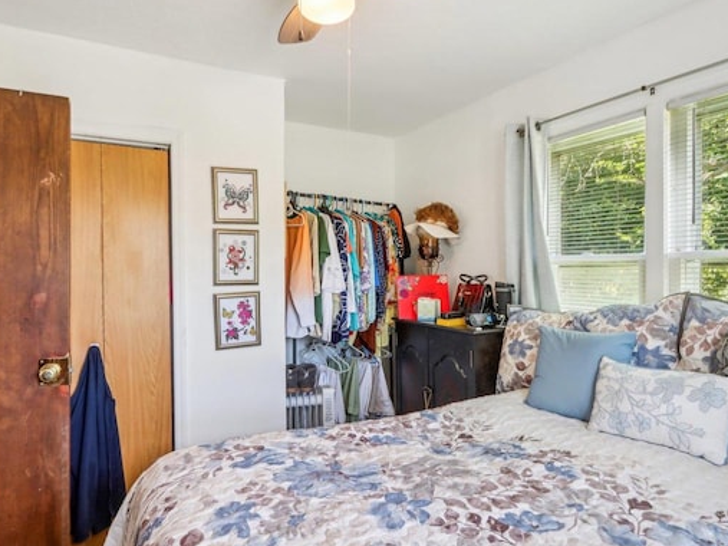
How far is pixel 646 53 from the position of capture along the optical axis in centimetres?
219

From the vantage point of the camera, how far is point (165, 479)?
1.32 m

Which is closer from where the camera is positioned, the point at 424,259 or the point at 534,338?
the point at 534,338

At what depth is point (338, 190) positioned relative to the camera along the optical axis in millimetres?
3701

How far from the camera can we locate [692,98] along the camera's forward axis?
204 centimetres

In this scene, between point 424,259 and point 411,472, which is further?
point 424,259

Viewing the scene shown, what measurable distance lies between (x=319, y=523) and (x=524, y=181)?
223 cm

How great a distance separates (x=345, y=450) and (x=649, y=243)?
1731 millimetres

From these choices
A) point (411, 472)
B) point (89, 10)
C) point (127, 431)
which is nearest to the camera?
point (411, 472)

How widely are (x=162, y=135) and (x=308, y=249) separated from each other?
1.04 metres

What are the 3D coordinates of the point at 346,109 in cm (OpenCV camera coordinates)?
(-12, -114, 323)

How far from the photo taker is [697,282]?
2.08 meters

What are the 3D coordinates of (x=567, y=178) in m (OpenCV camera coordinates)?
(1.16, -0.54, 2.68)

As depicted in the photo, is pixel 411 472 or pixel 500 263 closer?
pixel 411 472

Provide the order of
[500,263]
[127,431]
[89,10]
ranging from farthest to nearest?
[500,263]
[127,431]
[89,10]

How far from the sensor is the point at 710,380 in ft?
5.03

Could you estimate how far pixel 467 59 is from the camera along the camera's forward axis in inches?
97.5

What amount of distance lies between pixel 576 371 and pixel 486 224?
140 cm

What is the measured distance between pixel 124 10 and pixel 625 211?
2522 mm

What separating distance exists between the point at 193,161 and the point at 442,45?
1.42 metres

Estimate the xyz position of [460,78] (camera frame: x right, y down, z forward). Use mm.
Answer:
(563, -1146, 2725)

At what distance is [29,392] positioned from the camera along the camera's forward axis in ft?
5.16

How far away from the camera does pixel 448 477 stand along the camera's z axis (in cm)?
130
